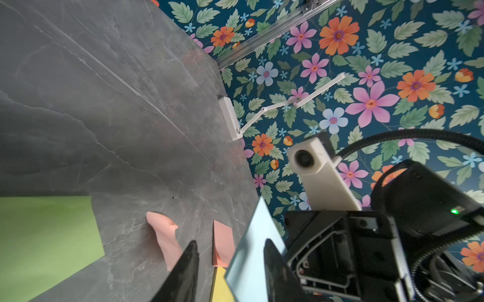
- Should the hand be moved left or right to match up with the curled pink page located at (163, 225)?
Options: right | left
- left
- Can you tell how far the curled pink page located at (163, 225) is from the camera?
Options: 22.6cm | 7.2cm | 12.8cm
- 22.6cm
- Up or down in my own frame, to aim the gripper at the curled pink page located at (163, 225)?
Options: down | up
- down
